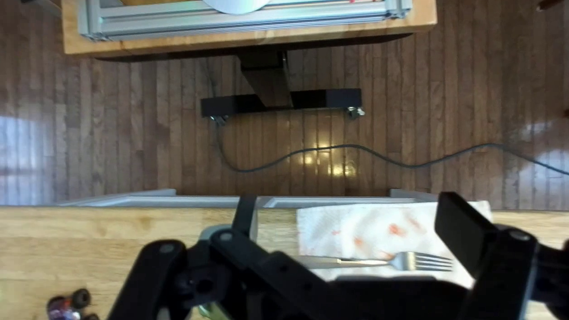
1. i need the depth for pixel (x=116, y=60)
Around 61 cm.
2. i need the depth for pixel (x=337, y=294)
Around 8 cm.
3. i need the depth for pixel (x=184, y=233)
Around 49 cm.
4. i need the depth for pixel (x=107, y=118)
Around 148 cm.
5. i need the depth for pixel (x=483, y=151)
Around 140 cm.
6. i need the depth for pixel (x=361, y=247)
Around 47 cm.
